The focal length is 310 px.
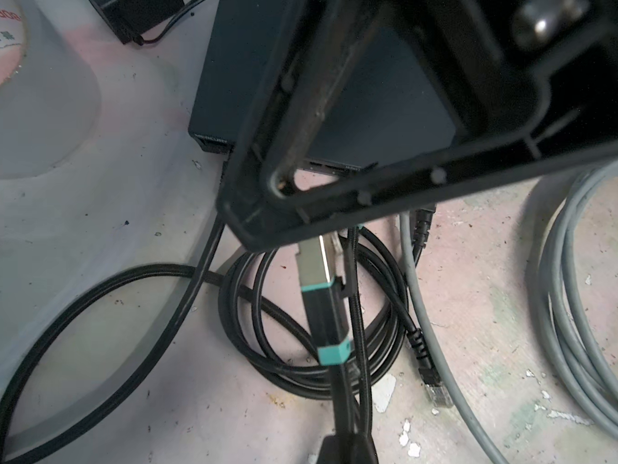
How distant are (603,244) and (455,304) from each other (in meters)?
0.125

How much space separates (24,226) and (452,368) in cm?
27.0

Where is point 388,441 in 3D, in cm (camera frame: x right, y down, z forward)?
(4.8, 11.8, 17.0)

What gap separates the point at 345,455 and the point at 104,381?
0.162 meters

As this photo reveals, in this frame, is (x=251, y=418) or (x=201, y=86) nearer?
(x=251, y=418)

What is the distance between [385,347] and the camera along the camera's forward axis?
0.569 feet

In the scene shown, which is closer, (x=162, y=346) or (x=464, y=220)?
(x=162, y=346)

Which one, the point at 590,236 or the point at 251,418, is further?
the point at 590,236

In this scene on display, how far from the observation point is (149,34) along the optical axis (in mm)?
234

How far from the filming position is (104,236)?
0.654 ft

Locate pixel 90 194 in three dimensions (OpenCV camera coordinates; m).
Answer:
(-0.130, -0.020, 0.205)

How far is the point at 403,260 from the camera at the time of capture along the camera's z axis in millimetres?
189

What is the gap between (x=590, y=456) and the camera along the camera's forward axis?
16.7cm

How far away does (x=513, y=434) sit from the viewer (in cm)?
17.1

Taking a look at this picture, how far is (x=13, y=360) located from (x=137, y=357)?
2.49 inches

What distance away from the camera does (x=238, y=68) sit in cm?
20.1

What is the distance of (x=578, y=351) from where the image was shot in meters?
0.165

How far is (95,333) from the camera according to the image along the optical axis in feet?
0.608

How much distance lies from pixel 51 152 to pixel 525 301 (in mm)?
309

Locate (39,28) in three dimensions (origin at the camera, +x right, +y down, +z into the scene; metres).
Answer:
(-0.134, -0.095, 0.184)

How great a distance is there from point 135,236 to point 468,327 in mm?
217
